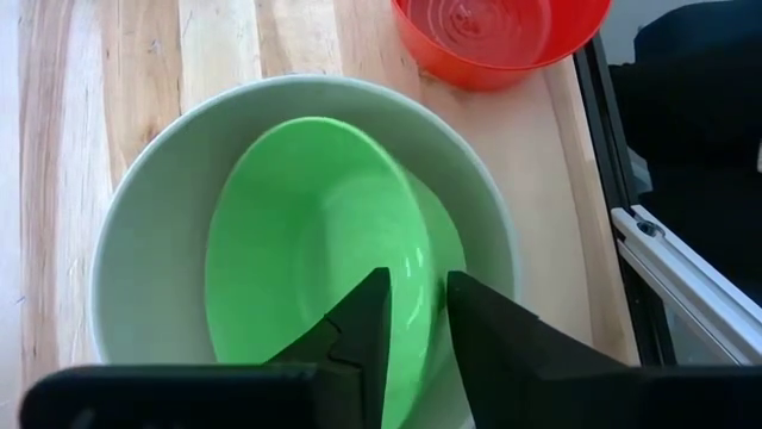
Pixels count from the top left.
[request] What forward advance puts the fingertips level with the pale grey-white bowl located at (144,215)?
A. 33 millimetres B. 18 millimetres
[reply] A
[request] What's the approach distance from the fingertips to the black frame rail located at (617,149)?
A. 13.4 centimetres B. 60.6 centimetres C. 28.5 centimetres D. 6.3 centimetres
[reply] A
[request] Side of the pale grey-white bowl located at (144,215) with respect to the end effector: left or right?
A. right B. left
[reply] B
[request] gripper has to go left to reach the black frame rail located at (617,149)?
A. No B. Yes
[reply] A
